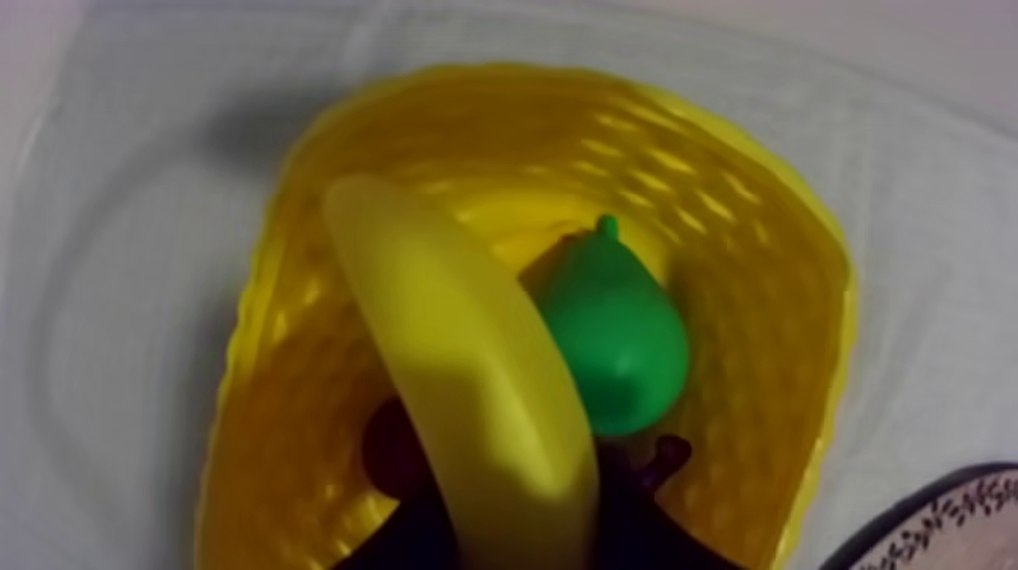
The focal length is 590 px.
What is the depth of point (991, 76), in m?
0.240
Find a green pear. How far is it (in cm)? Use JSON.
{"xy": [614, 334], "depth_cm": 19.7}
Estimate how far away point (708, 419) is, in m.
0.196
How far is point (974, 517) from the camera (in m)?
0.229
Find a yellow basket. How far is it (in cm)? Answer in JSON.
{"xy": [759, 199], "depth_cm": 16.7}
